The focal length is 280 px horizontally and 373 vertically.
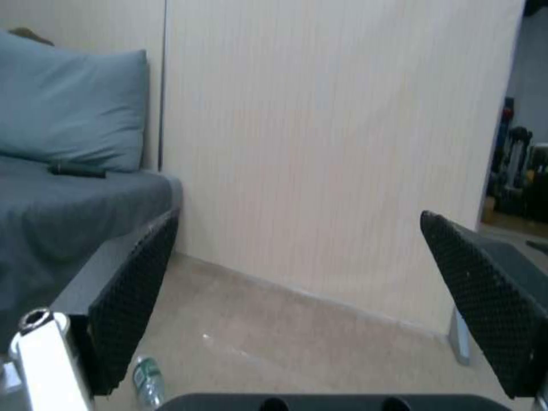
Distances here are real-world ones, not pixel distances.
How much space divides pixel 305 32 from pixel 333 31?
10.7cm

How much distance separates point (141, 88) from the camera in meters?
1.233

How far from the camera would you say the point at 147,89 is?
49.58 inches

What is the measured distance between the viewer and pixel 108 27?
127.2 cm

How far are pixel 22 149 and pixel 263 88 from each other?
94.1cm

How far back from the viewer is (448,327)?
41.39 inches

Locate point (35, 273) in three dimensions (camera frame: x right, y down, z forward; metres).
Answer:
(-0.597, 0.127, 0.681)

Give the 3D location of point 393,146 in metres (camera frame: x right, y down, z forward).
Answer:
(0.431, -0.163, 1.017)

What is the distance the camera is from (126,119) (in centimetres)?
118.5

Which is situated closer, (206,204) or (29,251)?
(29,251)

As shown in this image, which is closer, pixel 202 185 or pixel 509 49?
pixel 509 49

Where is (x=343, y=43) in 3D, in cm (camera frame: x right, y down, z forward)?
(24.9, -44.5, 101.4)

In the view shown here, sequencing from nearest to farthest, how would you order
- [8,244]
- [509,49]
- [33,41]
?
[8,244]
[509,49]
[33,41]

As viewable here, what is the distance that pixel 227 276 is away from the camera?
121.3 centimetres

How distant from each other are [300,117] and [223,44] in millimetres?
397

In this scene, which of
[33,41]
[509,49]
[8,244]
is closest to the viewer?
[8,244]

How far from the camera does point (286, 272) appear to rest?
1.195 m

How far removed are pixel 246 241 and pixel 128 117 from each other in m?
0.652

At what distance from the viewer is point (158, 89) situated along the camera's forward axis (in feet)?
4.084

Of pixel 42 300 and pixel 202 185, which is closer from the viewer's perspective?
pixel 42 300

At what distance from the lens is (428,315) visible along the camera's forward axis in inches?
41.96

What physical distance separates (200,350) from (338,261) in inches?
23.29

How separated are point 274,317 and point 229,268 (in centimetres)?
33.8
